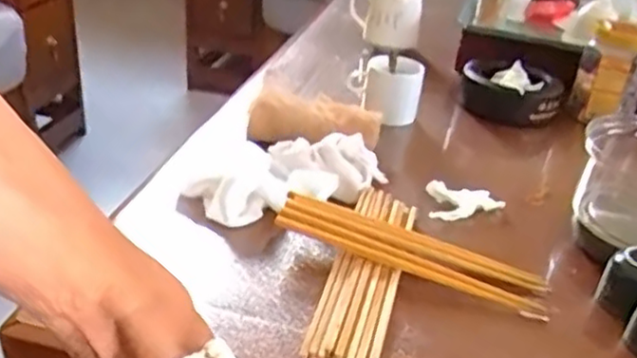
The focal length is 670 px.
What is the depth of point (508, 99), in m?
0.911
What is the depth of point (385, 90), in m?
0.816
